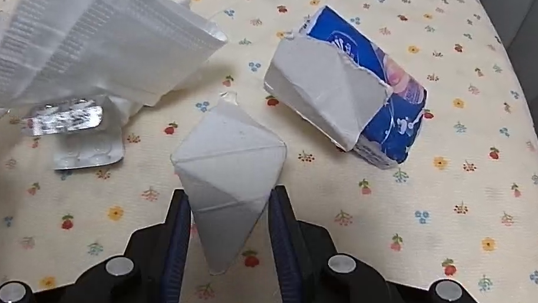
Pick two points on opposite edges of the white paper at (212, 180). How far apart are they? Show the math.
True span ≈ 3.7 cm
Edges: (175, 151), (259, 216)
Apparent span = √((259 - 175)² + (216 - 151)²) = 106 px
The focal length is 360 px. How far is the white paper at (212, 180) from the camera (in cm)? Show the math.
Depth = focal length × true span / apparent span = 360 × 3.7 / 106 = 12.6 cm
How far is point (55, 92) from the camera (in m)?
0.153
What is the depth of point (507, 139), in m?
0.164
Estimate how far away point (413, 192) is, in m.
0.153
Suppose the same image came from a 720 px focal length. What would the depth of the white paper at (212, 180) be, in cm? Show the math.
Depth = focal length × true span / apparent span = 720 × 3.7 / 106 = 25.1 cm
